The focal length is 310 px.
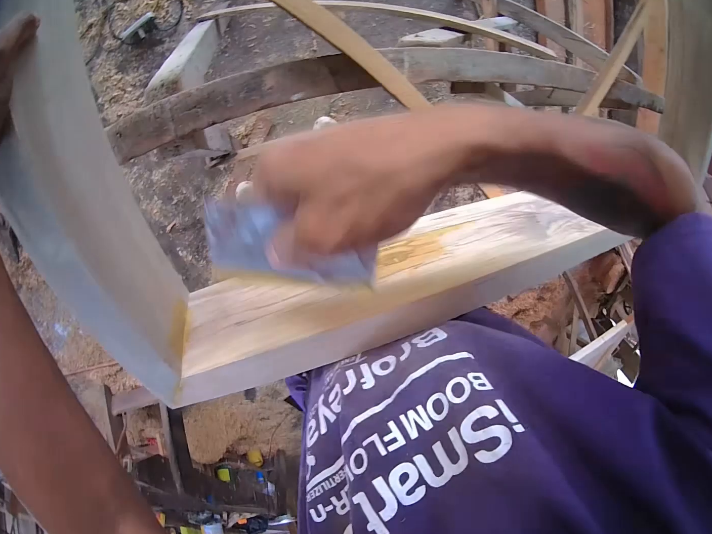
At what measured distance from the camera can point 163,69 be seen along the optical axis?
0.28 metres

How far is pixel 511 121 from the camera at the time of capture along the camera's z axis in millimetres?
118

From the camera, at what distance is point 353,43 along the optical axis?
9.82 inches

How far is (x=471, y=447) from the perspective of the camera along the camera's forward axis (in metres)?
0.15

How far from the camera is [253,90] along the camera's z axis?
0.27m

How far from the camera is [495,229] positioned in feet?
1.11

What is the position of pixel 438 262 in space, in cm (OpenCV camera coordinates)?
(8.2, -0.5, 30.6)

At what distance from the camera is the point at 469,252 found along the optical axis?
0.31m

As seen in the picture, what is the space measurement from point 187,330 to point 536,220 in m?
0.42

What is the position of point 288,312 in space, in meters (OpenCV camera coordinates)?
(-0.063, 0.042, 0.287)

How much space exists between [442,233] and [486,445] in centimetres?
24.6

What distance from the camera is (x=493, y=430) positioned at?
15.3 cm

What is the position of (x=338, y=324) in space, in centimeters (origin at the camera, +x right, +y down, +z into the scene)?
(-1.6, 5.1, 27.6)

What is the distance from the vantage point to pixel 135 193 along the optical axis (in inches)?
37.42
